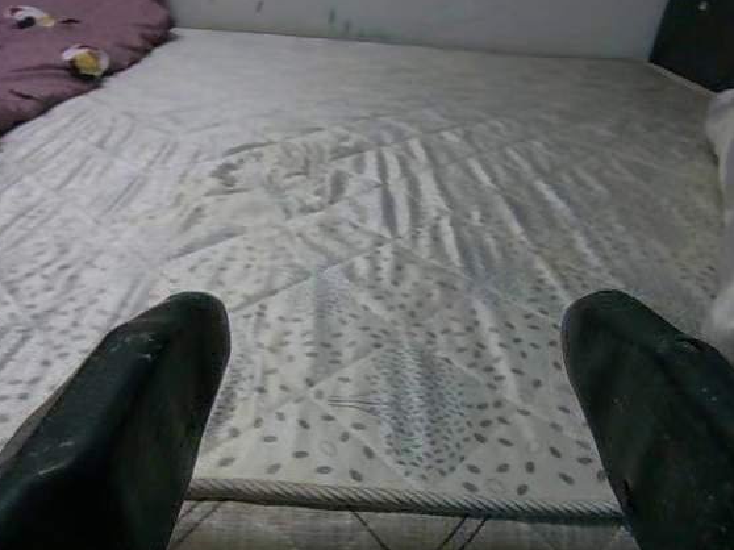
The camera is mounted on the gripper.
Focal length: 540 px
Question: Given 0.4 m, is the spot at 399,183 nearer the camera than that? (yes/no)
Answer: No

Question: depth from camera for the spot at 654,417
Answer: 0.073 m

Question: Find the distance between the spot at 492,388 and the camera.
Answer: 0.360 m

Question: quick q: the spot at 367,512 farther from cam than the spot at 682,445? (yes/no)
Answer: Yes

Question: How long would a straight line from the spot at 367,512 to the spot at 492,388 be?
Answer: 0.125 m

Question: Range to the spot at 340,409?
Answer: 0.333 m

Question: Can you tell how far the spot at 700,159 is from the camera?
Answer: 0.809 m

Question: Using depth, how far is the spot at 340,409 from the spot at 654,417?
Answer: 0.275 m

